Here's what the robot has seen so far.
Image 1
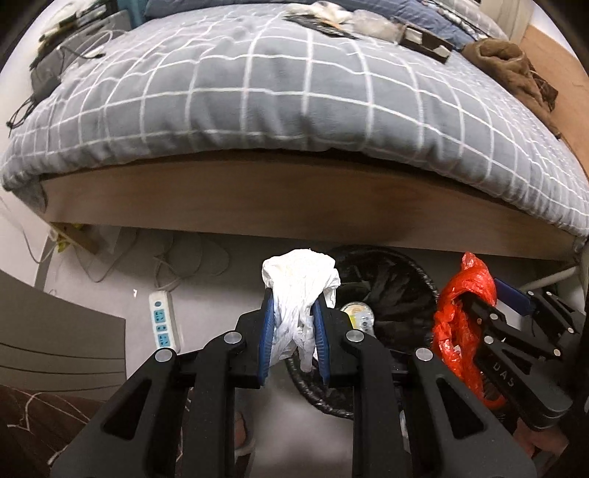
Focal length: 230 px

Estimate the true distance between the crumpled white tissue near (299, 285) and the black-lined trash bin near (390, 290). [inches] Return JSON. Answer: {"result_in": 14.4}
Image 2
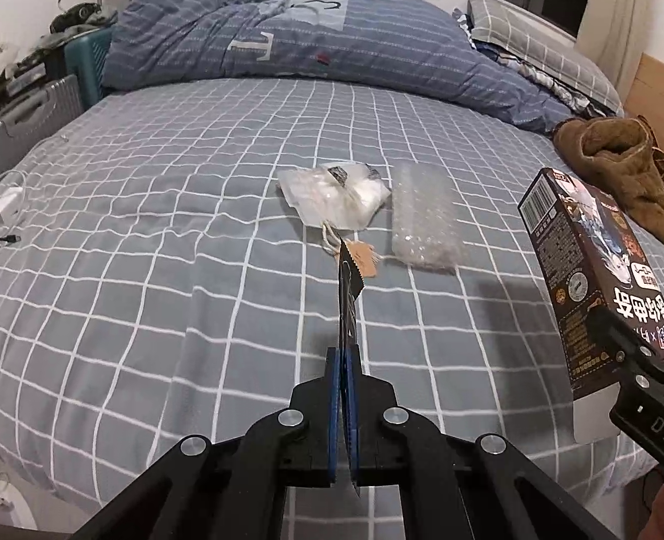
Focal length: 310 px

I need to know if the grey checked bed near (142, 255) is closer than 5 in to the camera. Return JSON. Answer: {"result": false}
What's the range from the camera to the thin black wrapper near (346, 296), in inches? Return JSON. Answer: {"result_in": 5.8}
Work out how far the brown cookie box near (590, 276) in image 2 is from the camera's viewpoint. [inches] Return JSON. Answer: {"result_in": 5.0}
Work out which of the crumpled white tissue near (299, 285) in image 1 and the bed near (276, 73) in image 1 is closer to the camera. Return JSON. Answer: {"result": "crumpled white tissue"}
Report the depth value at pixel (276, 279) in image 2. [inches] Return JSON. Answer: {"result_in": 9.8}
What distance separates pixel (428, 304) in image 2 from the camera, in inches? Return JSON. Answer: {"result_in": 10.0}
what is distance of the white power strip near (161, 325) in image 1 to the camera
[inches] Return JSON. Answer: {"result_in": 19.3}
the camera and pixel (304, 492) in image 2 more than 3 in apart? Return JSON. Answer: {"result": true}
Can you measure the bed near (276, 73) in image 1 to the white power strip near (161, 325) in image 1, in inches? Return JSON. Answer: {"result_in": 23.3}
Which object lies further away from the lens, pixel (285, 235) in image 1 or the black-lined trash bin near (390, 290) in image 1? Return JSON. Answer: {"result": "black-lined trash bin near (390, 290) in image 1"}
